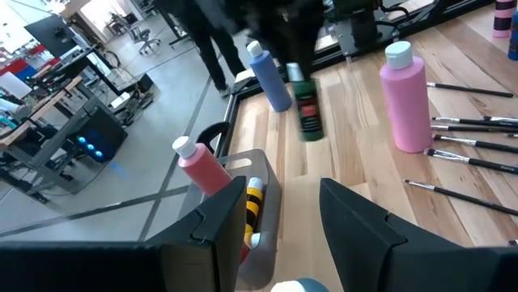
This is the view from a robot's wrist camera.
In this image, the white cap near (x=398, y=51) sits on the gripper's right.
In this image, the small red bottle near (x=198, y=163) sits on the gripper's left.
From the hand camera's perspective, the white cap near (x=398, y=51) is offset from the gripper centerline by 58 millimeters up.
The forward offset of the white cap near (x=398, y=51) from the gripper's fingertips along the gripper's axis is 224 millimeters.
For the fingertips to be even with the small red bottle near (x=198, y=163), the arm must advance 264 millimeters.
